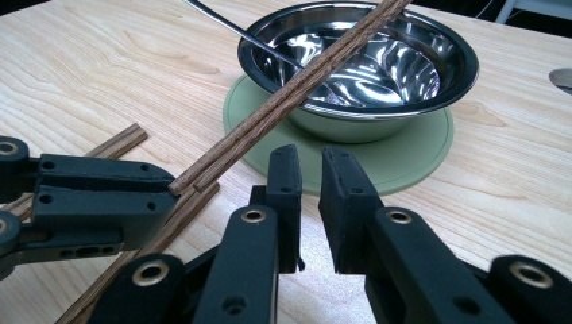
**Guess how far the thin metal handle seen at (223, 23) is from the lens.**
~6.9 inches.

**4 inches — is the steel bowl seen at (364, 61) closer than that to the camera? (yes/no)**
No.

**Does point (313, 232) lie farther from the camera than the round green mat seen at (405, 155)? (yes/no)**
No.

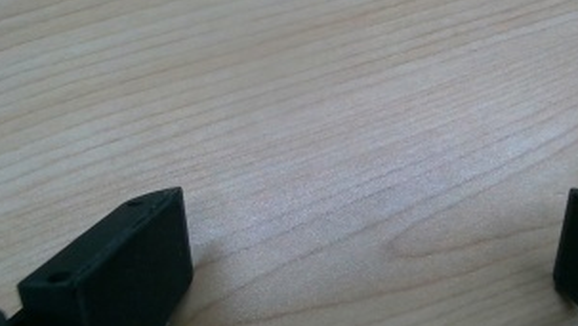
**Guess how far point (269, 309) is from the lens.**
~3.7 inches.

**7.4 inches — is the bare worktop seen at (329, 71) closer than that to the camera? (yes/no)**
Yes.

**Does point (536, 304) lie farther from the camera than point (386, 172)? (yes/no)**
No.

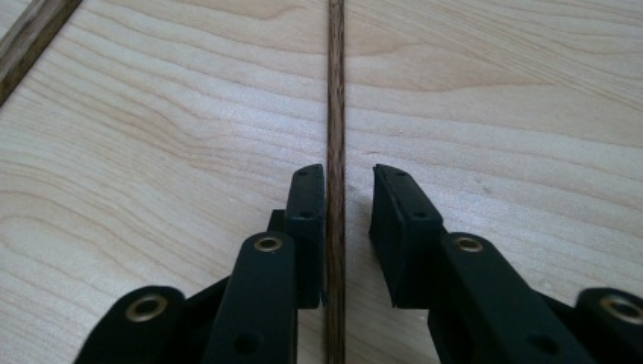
**Guess how far the dark wooden stick seen at (337, 97) is from the lens.**
~5.1 inches.

**8.5 inches — is point (366, 228) closer than that to the camera? (yes/no)**
Yes.

**Does point (229, 240) lie farther from the camera than point (313, 235)? (yes/no)**
Yes.

